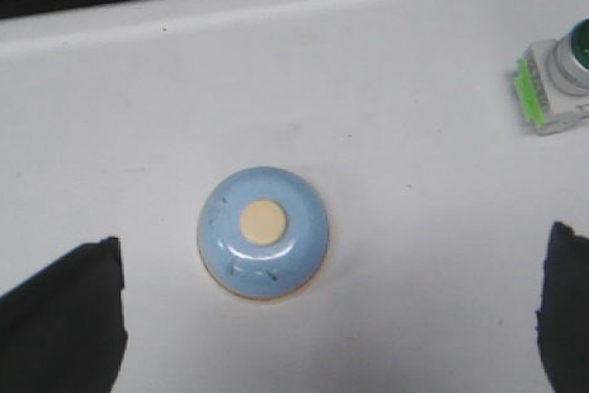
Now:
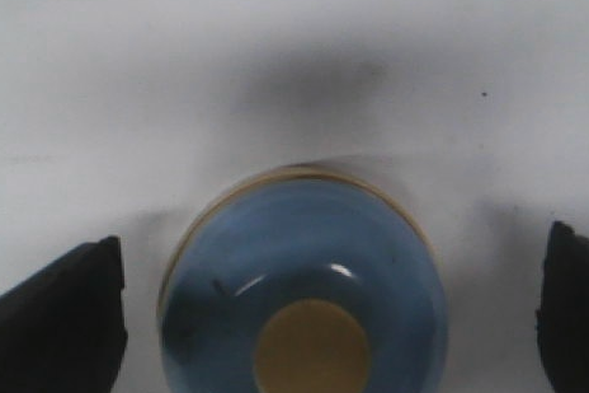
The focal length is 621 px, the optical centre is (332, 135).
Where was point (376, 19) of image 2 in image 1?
[296, 103]
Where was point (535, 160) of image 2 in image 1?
[376, 165]
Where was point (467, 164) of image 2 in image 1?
[343, 168]
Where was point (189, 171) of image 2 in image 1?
[208, 175]
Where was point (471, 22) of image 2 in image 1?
[342, 102]
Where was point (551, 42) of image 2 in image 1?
[381, 110]
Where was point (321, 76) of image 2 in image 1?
[271, 129]
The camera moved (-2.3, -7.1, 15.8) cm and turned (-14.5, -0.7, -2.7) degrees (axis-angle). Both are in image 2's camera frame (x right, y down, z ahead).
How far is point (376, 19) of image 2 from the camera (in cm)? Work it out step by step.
Same point in image 1: (296, 103)
Lens distortion: small
With the camera's turn undone = (296, 103) rotated by (14.5, 0.7, 2.7) degrees = (308, -62)
Parallax in y = -62 - 19 = -81 px
Pixels from centre = -62 - 135 = -197 px
Depth = (focal length * move down - pixels from centre * move ahead) / parallax = (621 * (-7.1) - (-197) * 15.8) / (-81) = (-4409.1 - (-3112.6)) / (-81) = -1296.5 / (-81) = 16.0 cm
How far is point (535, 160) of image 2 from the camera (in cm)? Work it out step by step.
Same point in image 1: (376, 165)
Lens distortion: small
With the camera's turn undone = (376, 165) rotated by (14.5, 0.7, 2.7) degrees = (387, 8)
Parallax in y = 8 - 160 = -152 px
Pixels from centre = 8 - 135 = -127 px
Depth = (focal length * move down - pixels from centre * move ahead) / parallax = (621 * (-7.1) - (-127) * 15.8) / (-152) = (-4409.1 - (-2006.6)) / (-152) = -2402.5 / (-152) = 15.8 cm
